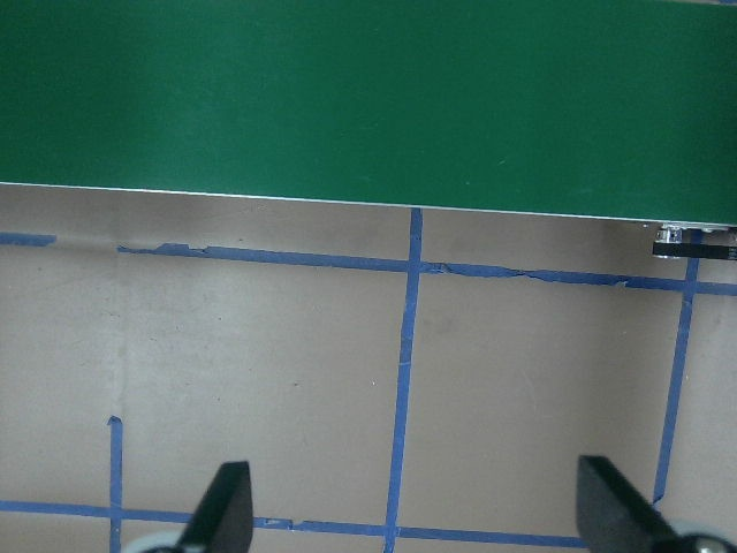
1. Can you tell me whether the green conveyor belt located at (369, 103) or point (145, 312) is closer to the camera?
the green conveyor belt located at (369, 103)
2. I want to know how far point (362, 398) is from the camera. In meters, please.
0.466 m
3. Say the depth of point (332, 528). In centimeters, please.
47.9 cm
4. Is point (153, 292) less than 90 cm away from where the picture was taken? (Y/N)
Y
